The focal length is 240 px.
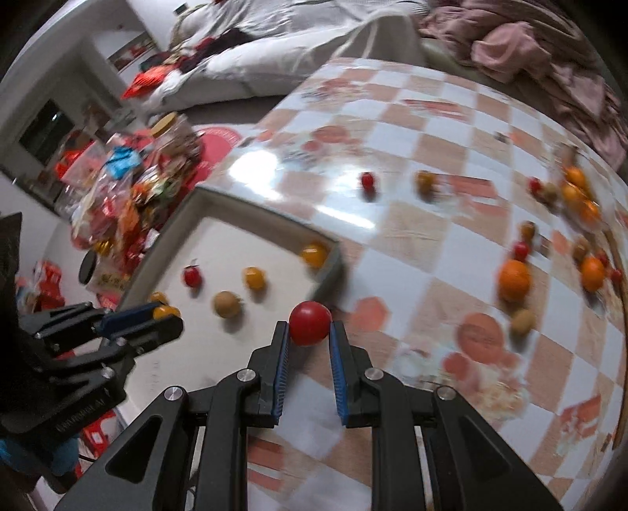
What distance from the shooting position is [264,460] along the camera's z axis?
16.7 cm

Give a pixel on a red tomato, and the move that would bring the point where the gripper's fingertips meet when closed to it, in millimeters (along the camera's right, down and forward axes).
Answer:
[310,322], offset (0, -10, -14)

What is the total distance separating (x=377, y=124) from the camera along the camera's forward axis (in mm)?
284

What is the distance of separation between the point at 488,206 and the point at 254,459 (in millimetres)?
346

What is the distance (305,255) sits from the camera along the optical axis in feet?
0.701

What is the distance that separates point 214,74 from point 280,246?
61.39 inches

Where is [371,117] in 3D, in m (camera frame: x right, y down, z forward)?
(0.092, -0.219, 0.293)

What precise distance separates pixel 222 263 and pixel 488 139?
387 millimetres

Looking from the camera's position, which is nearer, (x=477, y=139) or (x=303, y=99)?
(x=477, y=139)

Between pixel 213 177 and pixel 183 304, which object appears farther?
pixel 213 177

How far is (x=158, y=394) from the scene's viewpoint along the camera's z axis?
0.680 ft

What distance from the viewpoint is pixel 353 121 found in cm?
29.8

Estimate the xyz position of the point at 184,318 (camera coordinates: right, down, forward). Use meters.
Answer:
(-0.136, 0.055, 0.237)

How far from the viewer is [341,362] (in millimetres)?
88

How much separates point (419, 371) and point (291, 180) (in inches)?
9.67

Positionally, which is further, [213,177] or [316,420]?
[213,177]

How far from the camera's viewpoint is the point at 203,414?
0.213 ft

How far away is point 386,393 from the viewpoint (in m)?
0.068
